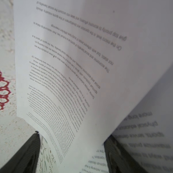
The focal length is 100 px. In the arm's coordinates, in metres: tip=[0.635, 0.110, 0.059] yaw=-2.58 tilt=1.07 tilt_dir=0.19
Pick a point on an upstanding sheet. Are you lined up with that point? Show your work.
Upstanding sheet: pixel (69, 75)
Where the gripper would land if it went straight down: (95, 128)
Gap right in the picture ≈ -0.047 m
Gap up in the picture ≈ 0.055 m
Picture right, in the arm's axes = (cos(yaw), sin(yaw)) = (cos(-2.58), sin(-2.58)) = (-0.846, -0.533)
Picture up, in the arm's axes = (-sin(yaw), cos(yaw)) = (0.533, -0.846)
Move = gap right × picture right + gap up × picture up = -0.047 × (-0.846, -0.533) + 0.055 × (0.533, -0.846) = (0.069, -0.021) m
Target = tip + move = (0.635, 0.110) + (0.069, -0.021) = (0.704, 0.089) m
Distance to move = √(0.069² + (-0.021)²) = 0.072 m
Lined up (within 0.02 m)? 0.072 ≥ 0.02, so no
